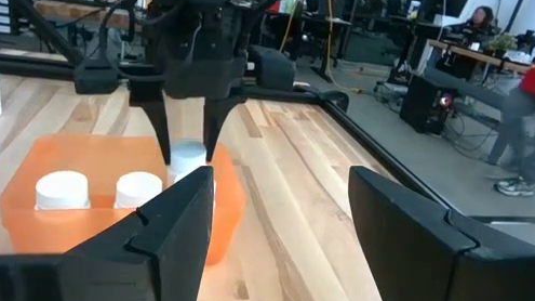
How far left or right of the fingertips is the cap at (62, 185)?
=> 15.8 centimetres to the left
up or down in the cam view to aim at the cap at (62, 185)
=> Down
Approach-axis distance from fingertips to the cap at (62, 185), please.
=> Approximately 13.8 centimetres
